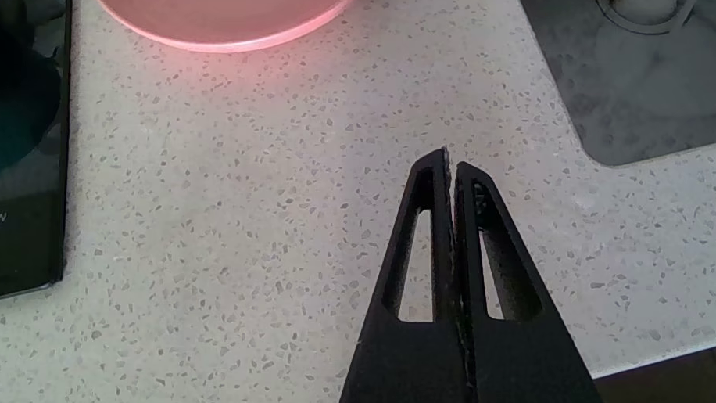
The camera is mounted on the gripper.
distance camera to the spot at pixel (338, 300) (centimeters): 25.9
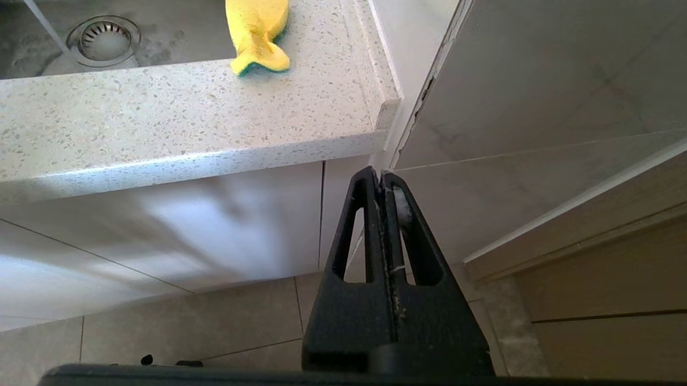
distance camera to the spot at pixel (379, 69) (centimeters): 28.1
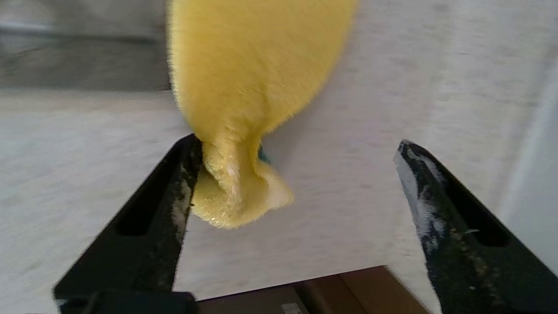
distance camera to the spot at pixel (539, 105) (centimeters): 12.5
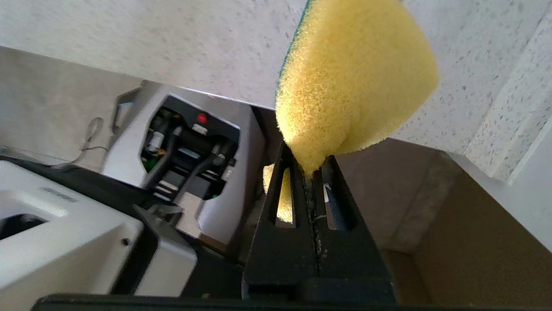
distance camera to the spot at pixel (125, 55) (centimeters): 24.6
